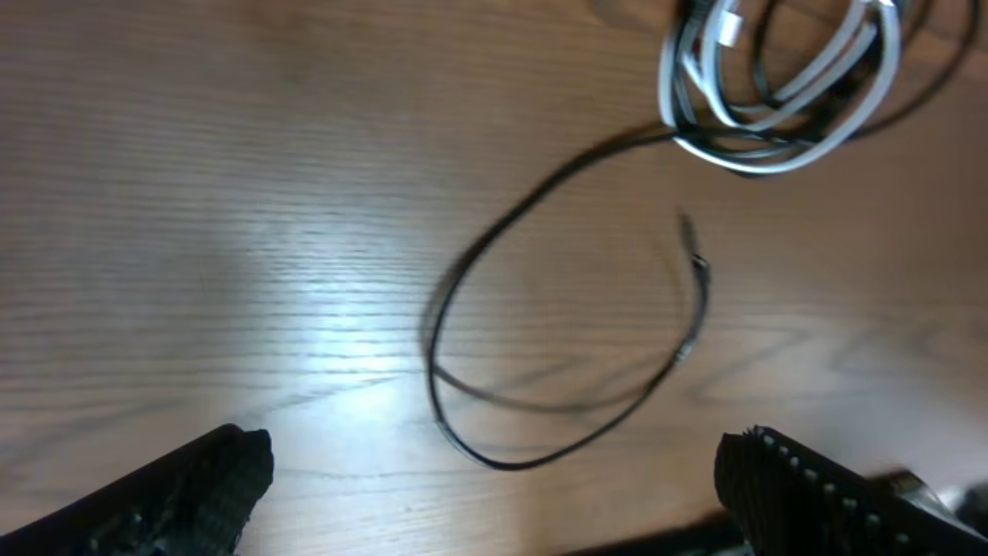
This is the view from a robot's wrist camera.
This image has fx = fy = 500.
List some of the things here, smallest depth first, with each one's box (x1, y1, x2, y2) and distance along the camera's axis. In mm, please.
- white cable: [658, 0, 902, 175]; 266 mm
- black cable: [423, 0, 980, 471]; 280 mm

